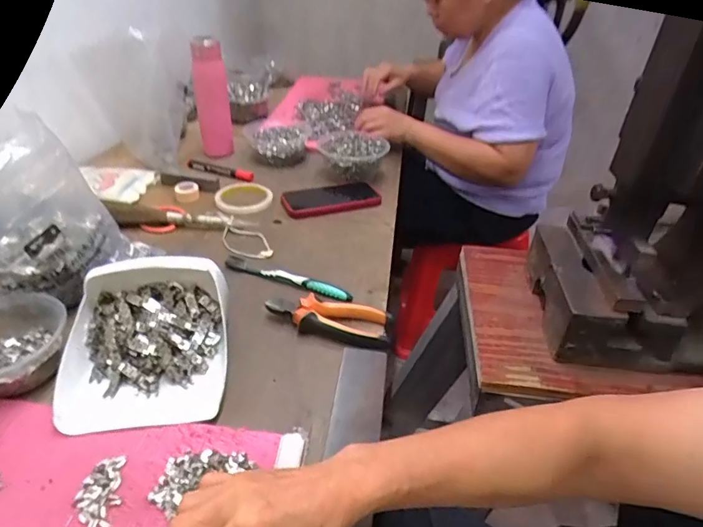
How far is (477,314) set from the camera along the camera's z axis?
0.644m

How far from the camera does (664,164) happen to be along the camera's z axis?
505mm

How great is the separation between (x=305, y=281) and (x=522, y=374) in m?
0.293

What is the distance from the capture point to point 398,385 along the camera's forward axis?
98.7cm

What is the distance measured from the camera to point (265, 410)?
468mm

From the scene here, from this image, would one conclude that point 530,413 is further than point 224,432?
No

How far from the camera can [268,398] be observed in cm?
47.6

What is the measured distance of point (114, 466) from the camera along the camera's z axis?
395mm

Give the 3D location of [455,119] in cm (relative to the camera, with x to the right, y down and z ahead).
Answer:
(24.4, -33.9, 110.4)

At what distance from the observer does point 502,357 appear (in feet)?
1.920

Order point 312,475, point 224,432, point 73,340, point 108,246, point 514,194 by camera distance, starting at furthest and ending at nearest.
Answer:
point 514,194 → point 108,246 → point 73,340 → point 224,432 → point 312,475

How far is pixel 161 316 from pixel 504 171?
83.9 cm

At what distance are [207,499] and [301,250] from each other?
0.419 meters

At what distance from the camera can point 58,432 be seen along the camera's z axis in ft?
1.370

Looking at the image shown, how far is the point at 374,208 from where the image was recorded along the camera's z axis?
80.8 centimetres

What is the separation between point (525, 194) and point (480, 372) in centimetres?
71.8

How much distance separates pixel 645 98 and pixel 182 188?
687 mm

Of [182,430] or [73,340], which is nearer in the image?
[182,430]

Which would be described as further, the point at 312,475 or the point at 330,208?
the point at 330,208

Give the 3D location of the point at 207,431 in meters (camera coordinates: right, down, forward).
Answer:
(-0.132, 0.153, 0.428)

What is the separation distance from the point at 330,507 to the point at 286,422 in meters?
0.156

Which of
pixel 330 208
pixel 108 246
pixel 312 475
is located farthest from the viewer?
pixel 330 208

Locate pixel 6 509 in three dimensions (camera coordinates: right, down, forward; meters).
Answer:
(-0.268, 0.192, 0.365)
